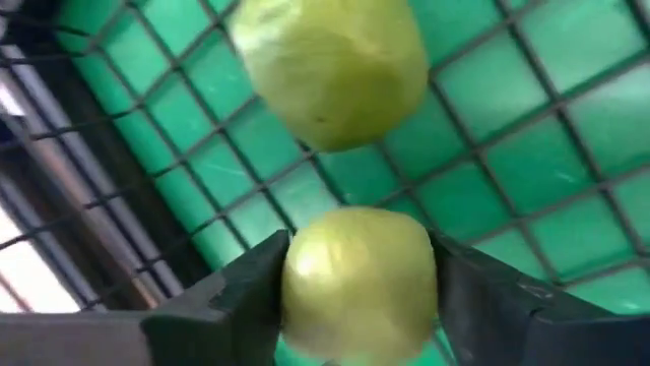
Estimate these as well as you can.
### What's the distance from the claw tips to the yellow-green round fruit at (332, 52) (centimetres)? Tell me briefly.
Distance is 6.2 centimeters.

